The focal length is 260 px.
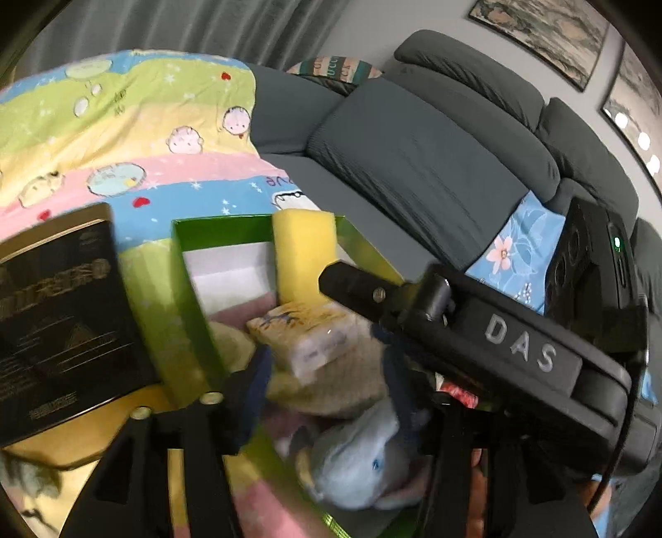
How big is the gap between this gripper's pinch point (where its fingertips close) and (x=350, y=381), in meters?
0.04

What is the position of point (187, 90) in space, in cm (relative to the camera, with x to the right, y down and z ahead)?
(-27.1, -37.1, 32.7)

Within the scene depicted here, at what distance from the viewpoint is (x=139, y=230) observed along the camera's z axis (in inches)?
9.04

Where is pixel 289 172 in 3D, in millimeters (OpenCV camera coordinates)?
(-87, -251, 537)

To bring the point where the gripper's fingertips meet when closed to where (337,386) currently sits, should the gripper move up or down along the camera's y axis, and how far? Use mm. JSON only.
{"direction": "down", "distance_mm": 29}

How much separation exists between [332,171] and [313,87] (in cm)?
32.5

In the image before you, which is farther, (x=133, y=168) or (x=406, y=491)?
(x=133, y=168)

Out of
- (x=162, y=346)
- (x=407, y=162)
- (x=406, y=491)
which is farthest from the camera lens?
(x=407, y=162)

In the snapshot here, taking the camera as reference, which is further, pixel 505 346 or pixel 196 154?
pixel 196 154

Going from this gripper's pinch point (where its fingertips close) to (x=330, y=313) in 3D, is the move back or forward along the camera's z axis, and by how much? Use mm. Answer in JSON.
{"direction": "forward", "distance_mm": 38}

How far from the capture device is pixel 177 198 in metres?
0.29

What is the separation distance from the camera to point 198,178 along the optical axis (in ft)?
1.13

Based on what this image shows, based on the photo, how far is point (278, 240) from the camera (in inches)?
8.65

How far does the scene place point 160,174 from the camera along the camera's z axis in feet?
1.01

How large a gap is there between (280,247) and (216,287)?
3.04 inches

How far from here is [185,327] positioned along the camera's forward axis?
18.9 centimetres

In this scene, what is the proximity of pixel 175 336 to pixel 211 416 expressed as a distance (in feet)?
0.49

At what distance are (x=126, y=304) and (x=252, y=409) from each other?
0.283ft

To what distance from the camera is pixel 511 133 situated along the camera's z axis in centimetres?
52.6

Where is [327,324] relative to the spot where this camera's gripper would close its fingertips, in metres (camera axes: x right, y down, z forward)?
(0.000, -0.010, 0.023)

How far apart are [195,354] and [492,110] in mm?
936

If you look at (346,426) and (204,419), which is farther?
(346,426)

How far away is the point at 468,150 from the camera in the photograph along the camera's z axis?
533 mm

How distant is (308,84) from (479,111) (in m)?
0.54

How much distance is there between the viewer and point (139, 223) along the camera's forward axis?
0.24 metres

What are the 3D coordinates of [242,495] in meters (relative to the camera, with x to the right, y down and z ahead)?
(-0.059, 0.146, 0.123)

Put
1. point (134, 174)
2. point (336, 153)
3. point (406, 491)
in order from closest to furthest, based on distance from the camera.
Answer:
1. point (406, 491)
2. point (134, 174)
3. point (336, 153)
